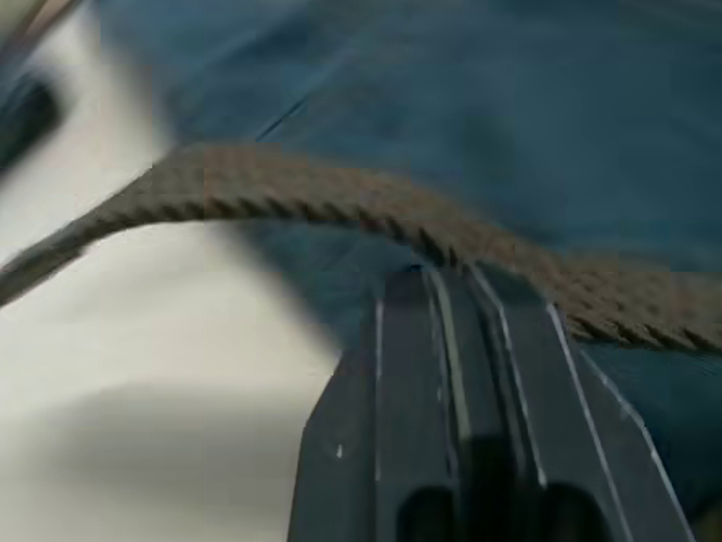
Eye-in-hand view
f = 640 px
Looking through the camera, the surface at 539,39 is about 21 centimetres away.
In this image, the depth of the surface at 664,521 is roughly 5 centimetres.
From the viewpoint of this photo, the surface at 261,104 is 24 centimetres away.
